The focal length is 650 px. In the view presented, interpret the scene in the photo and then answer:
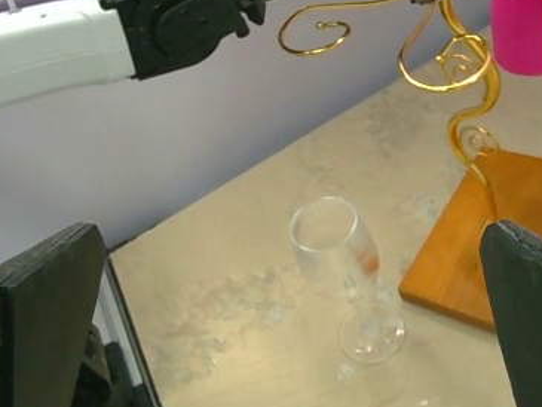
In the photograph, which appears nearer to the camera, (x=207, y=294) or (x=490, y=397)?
(x=490, y=397)

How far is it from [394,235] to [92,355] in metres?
0.342

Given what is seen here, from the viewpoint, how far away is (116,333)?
2.520 feet

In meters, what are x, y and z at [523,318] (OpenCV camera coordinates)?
(0.049, 0.022, 0.123)

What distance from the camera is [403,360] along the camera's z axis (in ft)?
2.057

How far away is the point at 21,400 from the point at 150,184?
2.585 ft

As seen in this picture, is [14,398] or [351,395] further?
[351,395]

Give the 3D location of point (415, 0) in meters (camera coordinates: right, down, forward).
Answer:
(0.092, -0.130, 0.404)

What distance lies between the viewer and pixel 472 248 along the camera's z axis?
654 millimetres

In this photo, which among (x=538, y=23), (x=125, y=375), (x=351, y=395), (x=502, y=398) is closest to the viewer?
(x=538, y=23)

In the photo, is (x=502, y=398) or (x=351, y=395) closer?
(x=502, y=398)

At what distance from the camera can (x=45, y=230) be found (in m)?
0.865

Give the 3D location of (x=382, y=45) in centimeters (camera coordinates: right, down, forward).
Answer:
(15.8, -22.5, 90.1)

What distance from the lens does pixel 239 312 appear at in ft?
2.404

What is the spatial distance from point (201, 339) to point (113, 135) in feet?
0.924

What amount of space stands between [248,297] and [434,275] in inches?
8.43

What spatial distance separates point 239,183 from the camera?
87.5 cm

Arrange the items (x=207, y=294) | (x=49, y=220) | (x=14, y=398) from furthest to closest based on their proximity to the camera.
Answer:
(x=49, y=220), (x=207, y=294), (x=14, y=398)

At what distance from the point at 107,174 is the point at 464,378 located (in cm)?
50.9

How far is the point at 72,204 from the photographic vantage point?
2.815ft

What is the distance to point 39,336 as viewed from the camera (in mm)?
116

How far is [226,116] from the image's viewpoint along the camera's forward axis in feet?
2.856

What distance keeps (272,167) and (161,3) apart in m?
0.496
